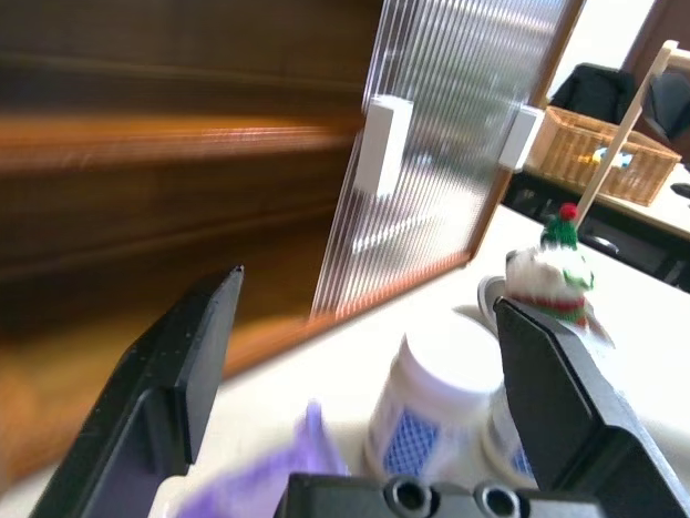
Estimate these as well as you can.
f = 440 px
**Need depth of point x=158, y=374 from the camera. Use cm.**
7.0 centimetres

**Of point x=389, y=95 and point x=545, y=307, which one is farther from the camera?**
point x=545, y=307

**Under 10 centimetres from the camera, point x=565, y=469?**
yes

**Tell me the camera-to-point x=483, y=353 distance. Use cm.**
23.2 centimetres

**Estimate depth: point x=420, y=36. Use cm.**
26.4 centimetres

